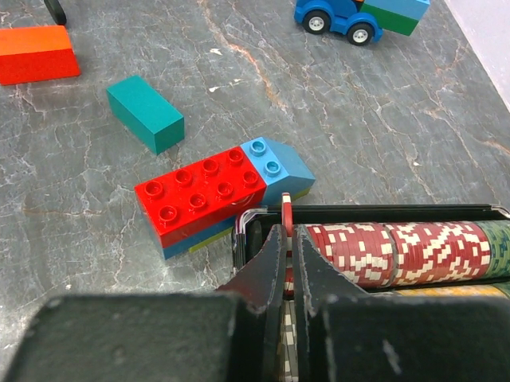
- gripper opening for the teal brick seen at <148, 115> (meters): 0.03
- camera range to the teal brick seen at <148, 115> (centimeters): 23
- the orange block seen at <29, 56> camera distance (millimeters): 231
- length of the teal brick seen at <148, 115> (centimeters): 6
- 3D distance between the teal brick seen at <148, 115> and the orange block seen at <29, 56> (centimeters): 9
